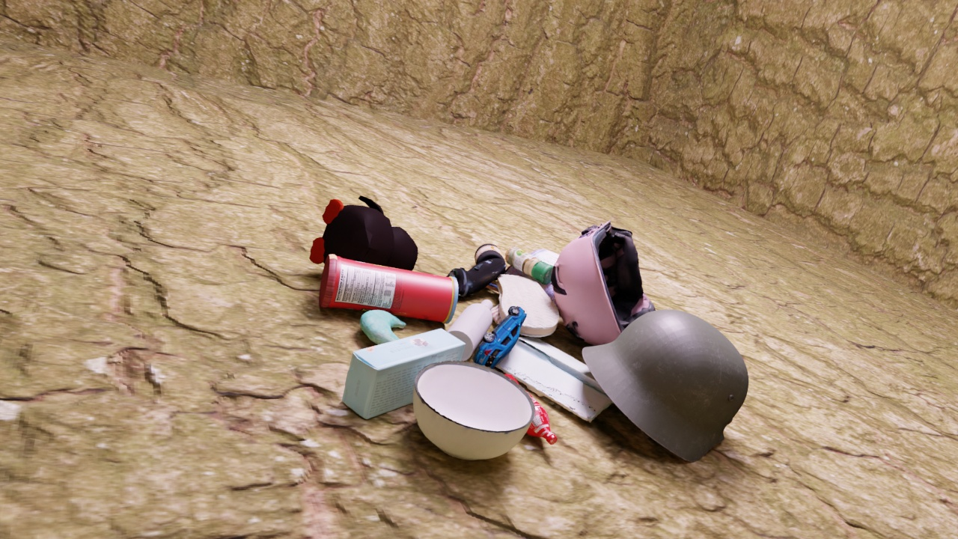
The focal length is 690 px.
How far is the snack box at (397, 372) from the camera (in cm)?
91.3
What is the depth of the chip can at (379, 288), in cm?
112.7
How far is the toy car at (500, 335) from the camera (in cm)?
107.2
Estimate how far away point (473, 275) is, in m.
1.282
